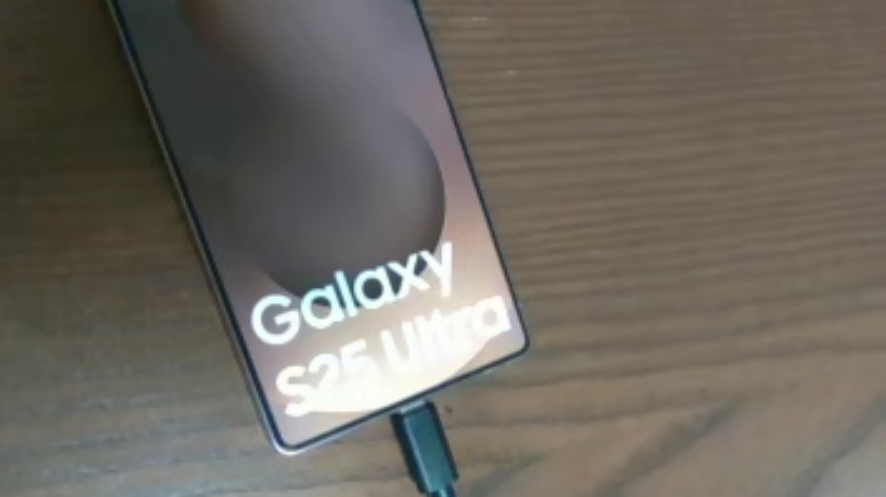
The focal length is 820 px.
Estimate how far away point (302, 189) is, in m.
0.21
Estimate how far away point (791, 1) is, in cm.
28.3
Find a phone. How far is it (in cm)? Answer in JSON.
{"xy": [264, 3], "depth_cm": 20.2}
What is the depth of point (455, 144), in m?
0.22
